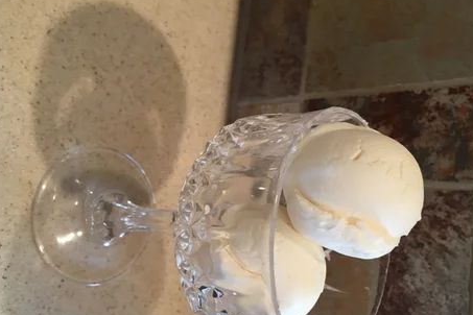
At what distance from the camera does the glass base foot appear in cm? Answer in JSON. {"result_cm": 39.0}
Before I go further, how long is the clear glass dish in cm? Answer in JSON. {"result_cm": 14.1}
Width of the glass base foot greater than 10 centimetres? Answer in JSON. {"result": false}
